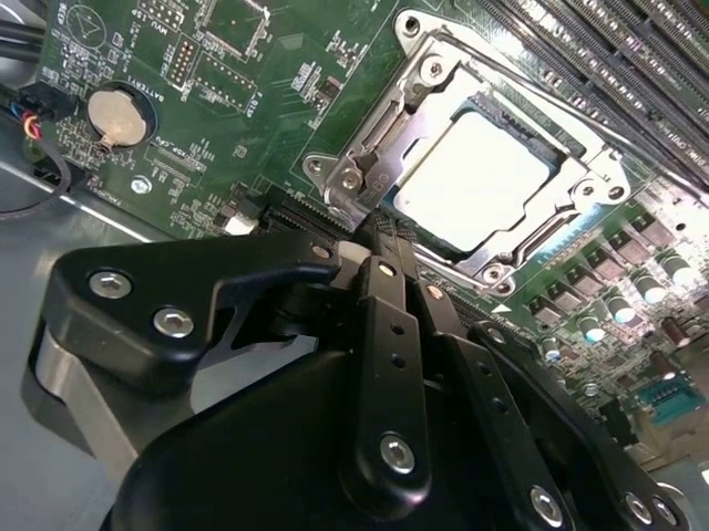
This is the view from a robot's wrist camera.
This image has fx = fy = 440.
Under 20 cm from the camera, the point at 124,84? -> yes
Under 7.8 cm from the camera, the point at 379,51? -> no
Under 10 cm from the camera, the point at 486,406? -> yes
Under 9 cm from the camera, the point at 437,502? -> yes
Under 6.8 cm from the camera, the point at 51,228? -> no
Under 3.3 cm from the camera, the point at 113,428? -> no
